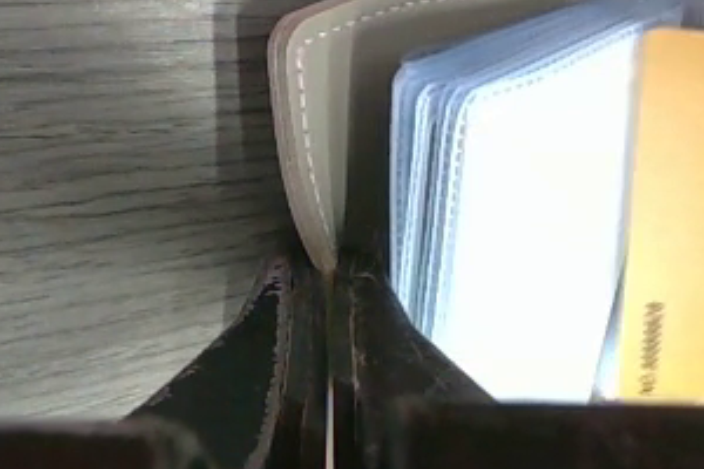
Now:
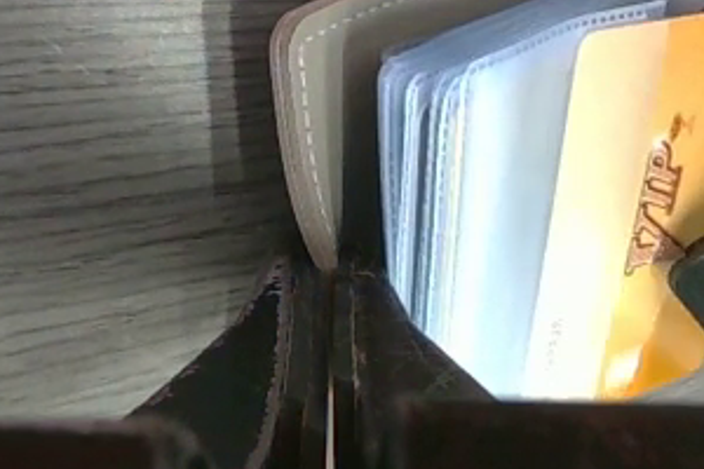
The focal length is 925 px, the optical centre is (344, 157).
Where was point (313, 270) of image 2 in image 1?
on the gripper
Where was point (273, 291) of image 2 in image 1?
on the gripper
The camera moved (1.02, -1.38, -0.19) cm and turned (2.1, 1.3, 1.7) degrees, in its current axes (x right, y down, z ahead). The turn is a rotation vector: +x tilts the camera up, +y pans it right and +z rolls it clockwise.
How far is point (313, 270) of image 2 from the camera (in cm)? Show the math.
Match in image 1: it moves with the camera, so can't triangulate
Depth by eye: about 13.4 cm
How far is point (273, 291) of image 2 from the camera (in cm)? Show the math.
Match in image 1: it moves with the camera, so can't triangulate
Depth by eye: about 12.1 cm
